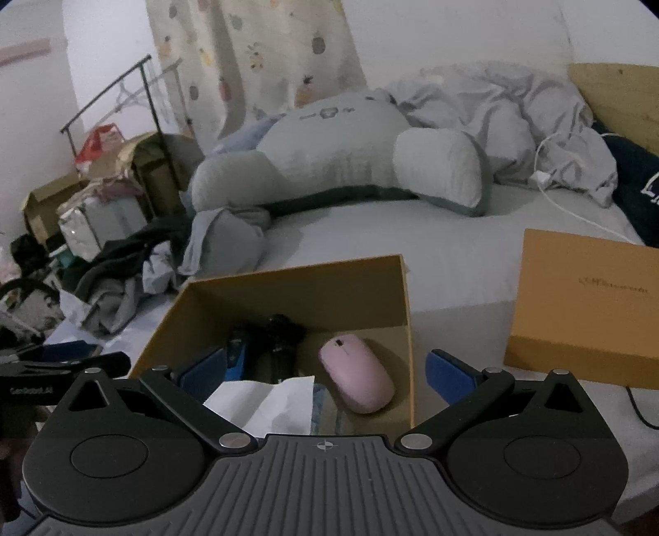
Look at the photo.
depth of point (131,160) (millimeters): 1301
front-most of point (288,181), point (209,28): point (288,181)
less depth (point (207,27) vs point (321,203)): point (321,203)
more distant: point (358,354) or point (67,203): point (67,203)
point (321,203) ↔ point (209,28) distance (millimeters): 1282
